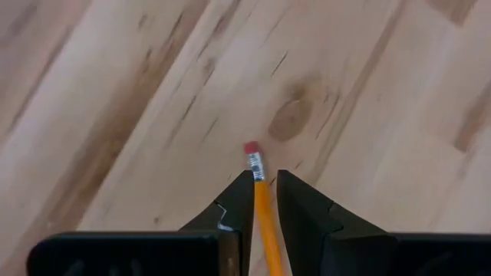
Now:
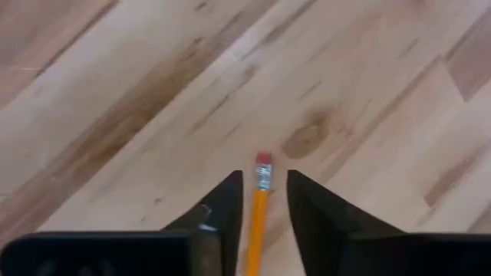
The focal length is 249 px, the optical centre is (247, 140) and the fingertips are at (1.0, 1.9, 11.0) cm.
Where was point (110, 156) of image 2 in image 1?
[98, 186]
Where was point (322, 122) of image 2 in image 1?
[302, 94]
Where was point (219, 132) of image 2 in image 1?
[198, 133]
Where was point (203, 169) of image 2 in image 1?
[193, 175]
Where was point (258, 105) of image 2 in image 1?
[228, 96]
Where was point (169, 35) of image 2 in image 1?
[120, 58]
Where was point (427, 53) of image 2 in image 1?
out of view
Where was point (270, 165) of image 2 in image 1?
[258, 154]
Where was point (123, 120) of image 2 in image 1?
[101, 147]
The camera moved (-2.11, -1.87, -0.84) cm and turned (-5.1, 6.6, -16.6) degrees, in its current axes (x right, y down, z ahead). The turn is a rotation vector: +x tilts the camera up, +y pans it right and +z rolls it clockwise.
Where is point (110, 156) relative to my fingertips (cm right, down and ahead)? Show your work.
Same point in image 1: (98, 186)
Lens distortion: small
Corrected for the turn = (98, 186) rotated by (5.1, -6.6, 16.6) degrees = (53, 114)
Shift in x = 53 - 110 = -57 px
Pixels from centre = 53 - 247 = -194 px
Depth = (focal length * move right - pixels from centre * move ahead) / shift = (249 * (-2.11) - (-194) * (-0.84)) / (-57) = (-525.39 - 162.96) / (-57) = -688.35 / (-57) = 12.1 cm
Right of the camera = (x - centre x) * depth / focal length = (110 - 247) * 12.1 / 249 = -6.7 cm
Down from the camera = (y - centre y) * depth / focal length = (156 - 140) * 12.1 / 249 = 0.8 cm
From the fingertips = (right, down, depth) - fingertips = (-6.7, 0.8, 12.1) - (1.0, 1.9, 11.0) = (-7.7, -1.1, 1.1) cm
Between the fingers? no
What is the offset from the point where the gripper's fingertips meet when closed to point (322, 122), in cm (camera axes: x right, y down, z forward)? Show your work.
Same point in image 1: (302, 94)
Lens distortion: small
Corrected for the turn = (302, 94) rotated by (5.1, -6.6, 16.6) degrees = (288, 86)
Shift in y = 86 - 122 = -36 px
Pixels from centre = 86 - 140 = -54 px
Depth = (focal length * move down - pixels from centre * move ahead) / shift = (249 * (-1.87) - (-54) * (-0.84)) / (-36) = (-465.63 - 45.36) / (-36) = -510.99 / (-36) = 14.2 cm
Right of the camera = (x - centre x) * depth / focal length = (322 - 247) * 14.2 / 249 = 4.3 cm
Down from the camera = (y - centre y) * depth / focal length = (122 - 140) * 14.2 / 249 = -1.0 cm
From the fingertips = (right, down, depth) - fingertips = (4.3, -1.0, 14.2) - (1.0, 1.9, 11.0) = (3.3, -2.9, 3.2) cm
Between the fingers? no
